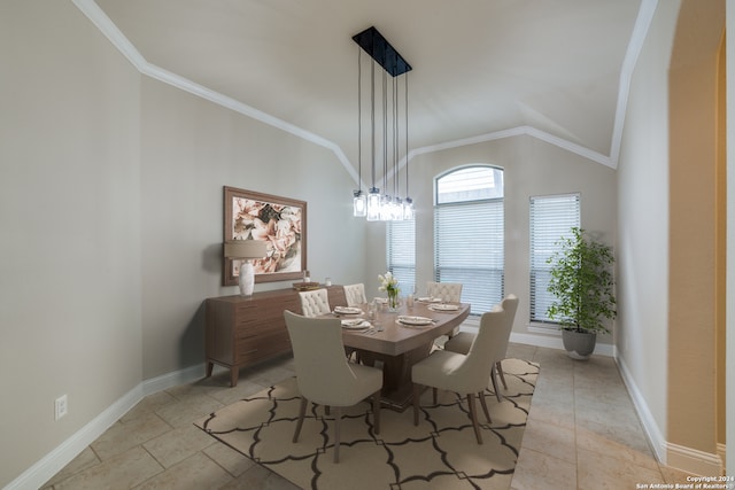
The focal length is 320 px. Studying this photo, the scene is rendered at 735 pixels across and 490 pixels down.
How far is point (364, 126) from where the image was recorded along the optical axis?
4.72 m

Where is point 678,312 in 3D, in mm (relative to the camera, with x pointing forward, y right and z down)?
(1997, 1955, 426)

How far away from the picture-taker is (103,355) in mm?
2477

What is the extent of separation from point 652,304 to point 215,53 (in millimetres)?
4178

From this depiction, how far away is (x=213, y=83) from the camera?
341cm

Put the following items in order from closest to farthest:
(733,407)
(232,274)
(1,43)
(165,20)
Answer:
(733,407) < (1,43) < (165,20) < (232,274)

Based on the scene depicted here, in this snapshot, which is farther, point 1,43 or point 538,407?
point 538,407

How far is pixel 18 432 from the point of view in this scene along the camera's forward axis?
176cm

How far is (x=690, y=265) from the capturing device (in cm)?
195

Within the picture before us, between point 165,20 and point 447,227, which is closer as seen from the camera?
point 165,20

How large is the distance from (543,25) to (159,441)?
426 cm

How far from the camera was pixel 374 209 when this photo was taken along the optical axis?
3066mm

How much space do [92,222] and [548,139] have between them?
523cm

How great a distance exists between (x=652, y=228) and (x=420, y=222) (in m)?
3.50

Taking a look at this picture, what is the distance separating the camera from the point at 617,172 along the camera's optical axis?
403cm

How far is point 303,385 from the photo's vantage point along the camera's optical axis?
2.22 meters

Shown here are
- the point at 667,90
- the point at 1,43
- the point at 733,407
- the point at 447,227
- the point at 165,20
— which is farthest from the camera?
the point at 447,227

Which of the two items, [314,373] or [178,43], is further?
[178,43]

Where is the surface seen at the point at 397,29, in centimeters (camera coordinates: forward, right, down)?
(258, 25, -176)

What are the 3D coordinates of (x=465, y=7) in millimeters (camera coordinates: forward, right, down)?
(2330, 721, -1745)

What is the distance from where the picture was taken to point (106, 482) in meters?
1.90

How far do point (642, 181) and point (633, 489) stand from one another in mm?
2236

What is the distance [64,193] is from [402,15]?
8.90 feet
